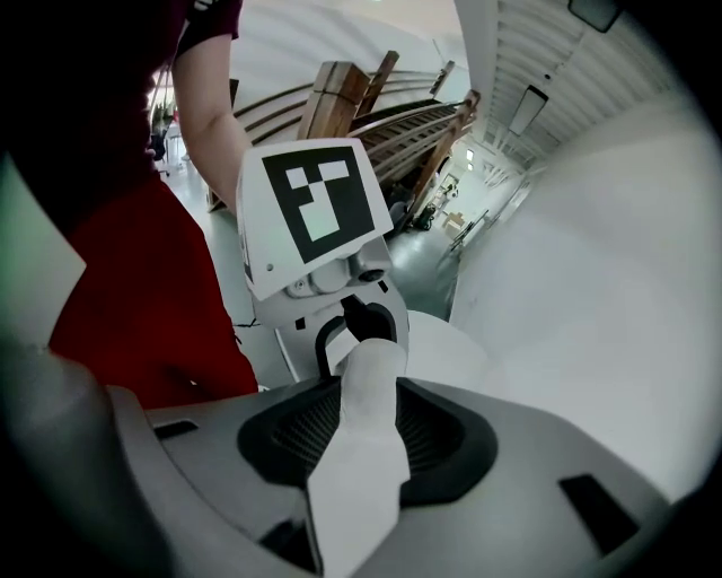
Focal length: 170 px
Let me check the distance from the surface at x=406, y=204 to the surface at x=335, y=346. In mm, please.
It's about 2081 millimeters.
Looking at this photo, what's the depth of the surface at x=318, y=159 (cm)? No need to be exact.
Maybe 8 centimeters.
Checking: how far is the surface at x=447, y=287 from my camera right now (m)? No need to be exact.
2.25 meters or so.
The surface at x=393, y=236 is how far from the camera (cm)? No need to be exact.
Estimated at 255 centimeters.
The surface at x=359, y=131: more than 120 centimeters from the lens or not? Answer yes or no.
no
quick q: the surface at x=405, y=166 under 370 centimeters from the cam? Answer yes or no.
yes
